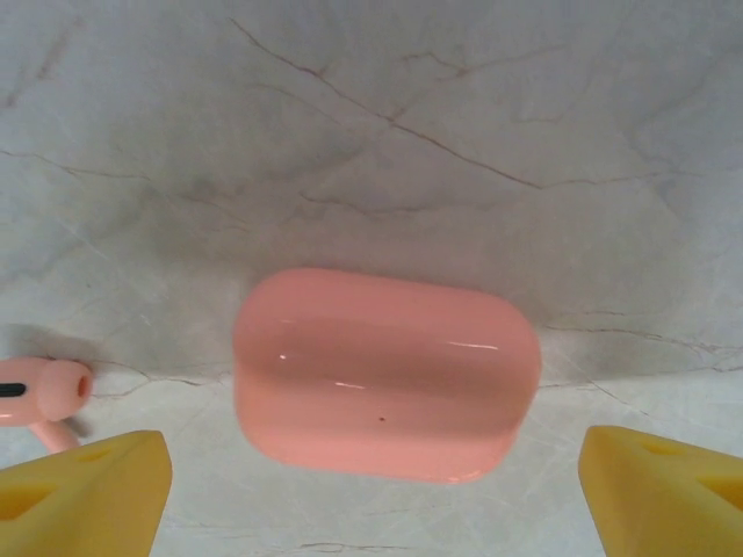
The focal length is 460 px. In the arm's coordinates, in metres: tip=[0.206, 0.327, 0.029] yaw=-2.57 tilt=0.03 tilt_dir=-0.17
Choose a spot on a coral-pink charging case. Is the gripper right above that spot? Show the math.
Coral-pink charging case: pixel (386, 374)
Spot straight below the gripper: (373, 452)
Offset right in the picture ~ 0.003 m
Offset up in the picture ~ 0.022 m
Picture right, in the arm's axes = (cos(yaw), sin(yaw)) = (cos(-2.57), sin(-2.57)) = (-0.841, -0.541)
Picture up, in the arm's axes = (-sin(yaw), cos(yaw)) = (0.541, -0.841)
Move = offset right * picture right + offset up * picture up = 0.003 * (-0.841, -0.541) + 0.022 * (0.541, -0.841) = (0.009, -0.020) m
Goal = tip + move = (0.206, 0.327) + (0.009, -0.020) = (0.215, 0.307) m
Length of the move = sqrt(0.009**2 + (-0.020)**2) = 0.022 m
Lined up (within 0.02 m)? 0.022 >= 0.02, so no
